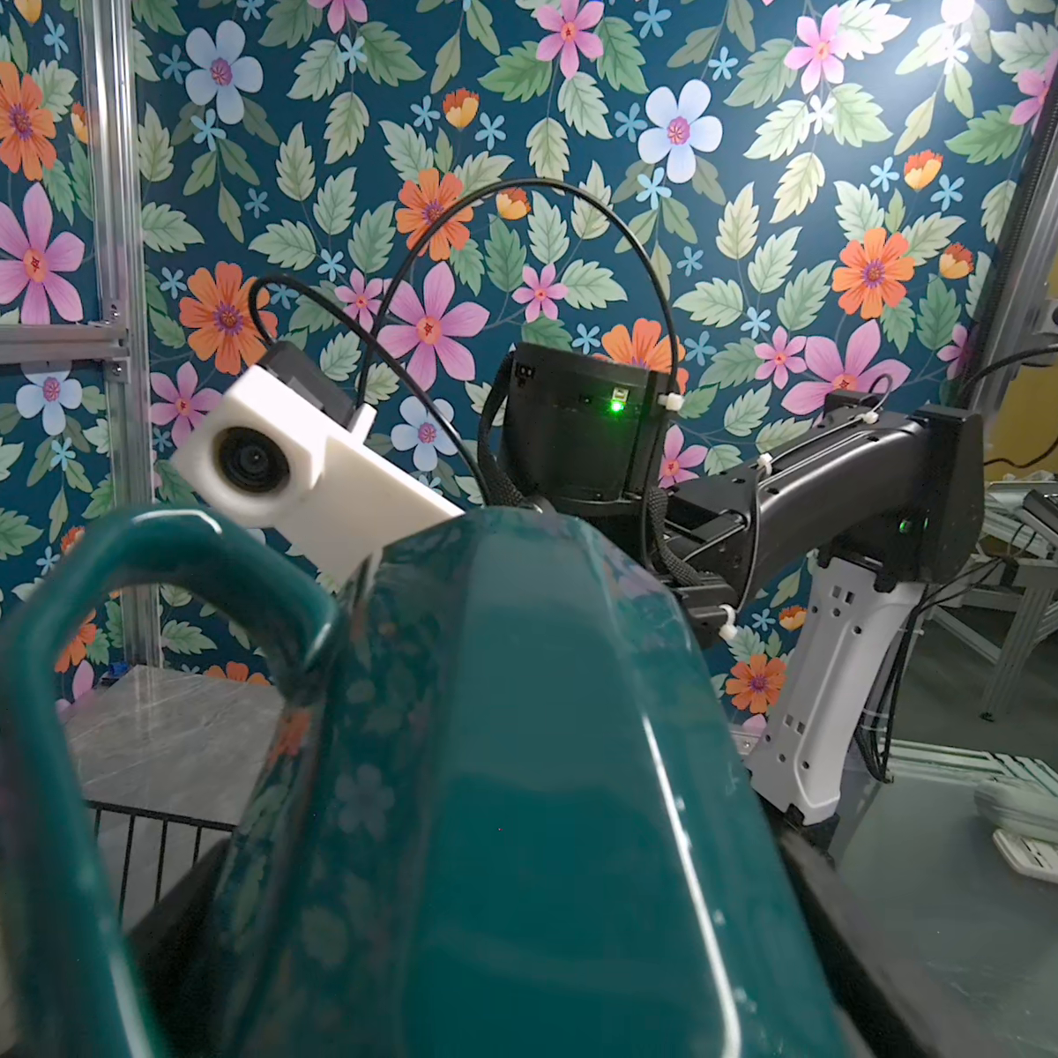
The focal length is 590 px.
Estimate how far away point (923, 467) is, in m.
0.38
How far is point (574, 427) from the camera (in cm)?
23.4
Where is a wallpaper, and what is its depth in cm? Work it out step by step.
Location: (802, 145)
Endpoints: (145, 242), (993, 242)
Apparent size = 993 - 145 = 848 px
True size ≈ 97.3 cm
Distance from the camera = focal length × true size / apparent size = 590 × 97.3 / 848 = 67.7 cm
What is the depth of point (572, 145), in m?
0.65
